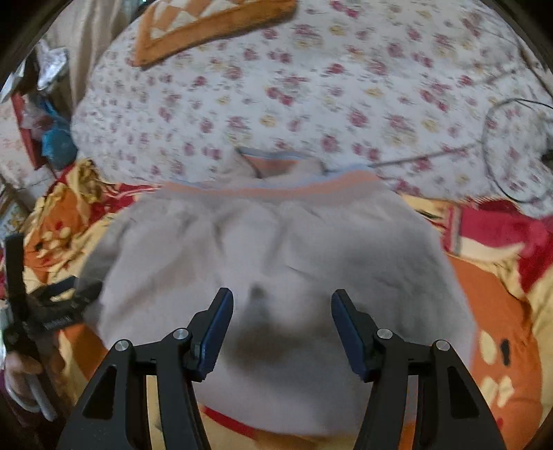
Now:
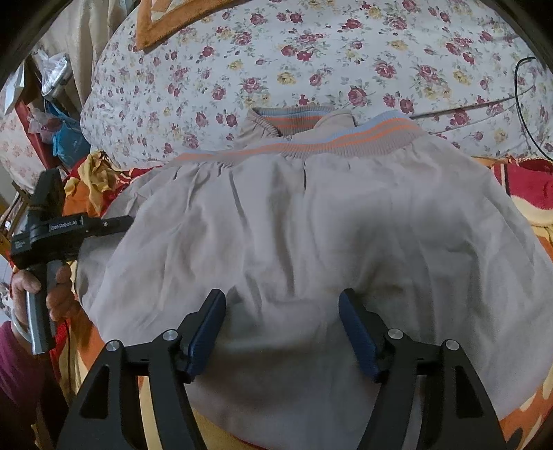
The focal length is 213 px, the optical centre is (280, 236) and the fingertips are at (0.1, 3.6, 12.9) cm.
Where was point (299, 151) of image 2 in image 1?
[273, 195]
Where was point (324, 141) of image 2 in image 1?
[295, 188]
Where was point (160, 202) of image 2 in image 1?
[152, 230]
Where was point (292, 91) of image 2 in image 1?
[272, 134]
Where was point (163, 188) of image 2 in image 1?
[155, 217]
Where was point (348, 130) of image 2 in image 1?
[317, 178]
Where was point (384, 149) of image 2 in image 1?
[345, 199]
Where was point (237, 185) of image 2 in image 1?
[220, 220]
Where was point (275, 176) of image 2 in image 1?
[253, 216]
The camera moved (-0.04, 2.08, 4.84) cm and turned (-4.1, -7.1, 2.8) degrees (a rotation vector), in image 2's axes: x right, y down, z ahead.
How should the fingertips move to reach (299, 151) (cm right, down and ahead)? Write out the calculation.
In image 1: (273, 195)
Lens distortion: too large to triangulate
Estimated depth ≈ 20.9 cm
Right of the camera ≈ 2.0 cm
Down from the camera ≈ -8.9 cm
From the fingertips = (right, down, depth) − fingertips = (2.0, -8.9, 20.9) − (0.1, 3.6, 12.9) = (1.9, -12.5, 8.0) cm
Between the fingers? no
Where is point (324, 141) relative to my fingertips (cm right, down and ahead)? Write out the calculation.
In image 1: (295, 188)
Lens distortion: too large to triangulate
Estimated depth ≈ 21.5 cm
Right of the camera ≈ 4.9 cm
Down from the camera ≈ -10.5 cm
From the fingertips = (right, down, depth) − fingertips = (4.9, -10.5, 21.5) − (0.1, 3.6, 12.9) = (4.8, -14.1, 8.6) cm
Between the fingers? no
